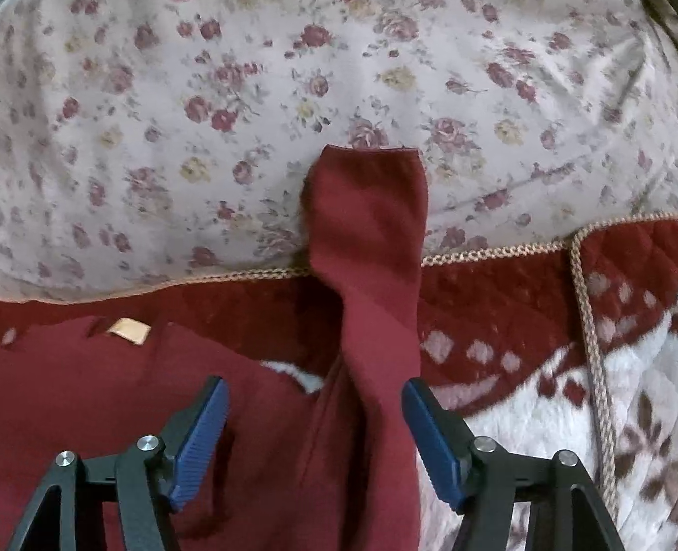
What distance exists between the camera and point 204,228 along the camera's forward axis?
247mm

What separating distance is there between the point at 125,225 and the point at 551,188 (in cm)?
39.6

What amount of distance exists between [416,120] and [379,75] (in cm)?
4.8

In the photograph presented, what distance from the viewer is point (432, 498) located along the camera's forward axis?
137mm

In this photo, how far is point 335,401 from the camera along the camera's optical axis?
0.149 meters

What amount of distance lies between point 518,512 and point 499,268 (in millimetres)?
194

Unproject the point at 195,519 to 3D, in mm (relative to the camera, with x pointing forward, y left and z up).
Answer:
(120, 79, -138)

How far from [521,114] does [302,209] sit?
0.209 m

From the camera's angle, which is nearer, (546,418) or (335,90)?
(546,418)

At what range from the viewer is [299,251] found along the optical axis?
0.840ft

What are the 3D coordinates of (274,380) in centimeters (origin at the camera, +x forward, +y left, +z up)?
(18.0, 4.0, -6.5)

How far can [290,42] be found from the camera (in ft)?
0.664

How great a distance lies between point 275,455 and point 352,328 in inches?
3.31

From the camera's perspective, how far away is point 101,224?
243mm

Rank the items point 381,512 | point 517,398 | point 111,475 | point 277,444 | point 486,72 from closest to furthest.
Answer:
point 111,475 < point 381,512 < point 277,444 < point 517,398 < point 486,72

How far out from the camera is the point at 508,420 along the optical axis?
0.164 m

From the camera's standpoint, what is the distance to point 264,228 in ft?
0.810

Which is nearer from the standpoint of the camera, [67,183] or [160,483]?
[160,483]

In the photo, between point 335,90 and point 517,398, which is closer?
point 517,398

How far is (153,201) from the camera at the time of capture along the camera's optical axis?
0.236 metres

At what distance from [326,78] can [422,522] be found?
0.310 m

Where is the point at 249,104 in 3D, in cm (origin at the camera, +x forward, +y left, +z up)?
(21.4, 6.8, 14.0)

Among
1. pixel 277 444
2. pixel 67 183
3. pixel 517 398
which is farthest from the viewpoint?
pixel 67 183
